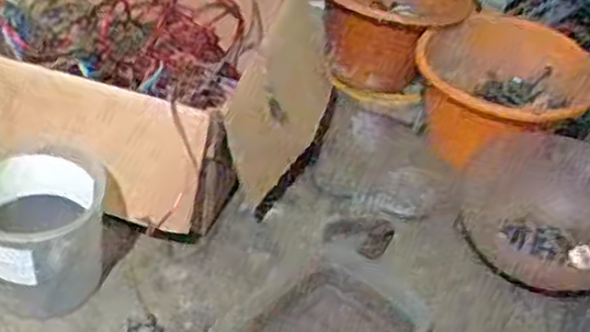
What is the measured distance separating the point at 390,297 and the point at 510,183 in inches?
10.19

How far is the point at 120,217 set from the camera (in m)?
0.978

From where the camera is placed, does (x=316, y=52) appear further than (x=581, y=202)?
Yes

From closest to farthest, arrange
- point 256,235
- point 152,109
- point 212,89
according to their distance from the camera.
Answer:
point 152,109, point 256,235, point 212,89

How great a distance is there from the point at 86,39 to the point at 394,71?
480 millimetres

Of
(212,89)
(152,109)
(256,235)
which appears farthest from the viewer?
(212,89)

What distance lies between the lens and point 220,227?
1065 millimetres

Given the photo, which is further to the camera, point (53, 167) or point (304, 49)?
point (304, 49)

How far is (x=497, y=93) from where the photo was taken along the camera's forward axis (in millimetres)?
1230

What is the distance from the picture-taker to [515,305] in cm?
101.8

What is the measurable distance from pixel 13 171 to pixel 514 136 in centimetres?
66.5

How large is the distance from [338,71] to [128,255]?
1.557ft

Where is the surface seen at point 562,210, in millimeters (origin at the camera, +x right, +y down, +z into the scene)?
(370, 63, 1131)

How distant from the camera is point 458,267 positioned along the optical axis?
104.5 centimetres

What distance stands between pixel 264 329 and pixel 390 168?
360 mm

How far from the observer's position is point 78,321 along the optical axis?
3.042 ft

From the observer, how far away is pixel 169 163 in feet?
3.146

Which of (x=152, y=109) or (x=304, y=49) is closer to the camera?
(x=152, y=109)

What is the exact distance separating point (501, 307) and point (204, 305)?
1.232ft

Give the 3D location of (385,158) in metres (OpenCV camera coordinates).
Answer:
(0.136, -0.011, 1.212)

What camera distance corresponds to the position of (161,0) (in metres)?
1.153

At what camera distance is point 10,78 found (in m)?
0.950

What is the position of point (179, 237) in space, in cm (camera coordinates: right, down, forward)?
(-15.3, 9.5, 102.9)
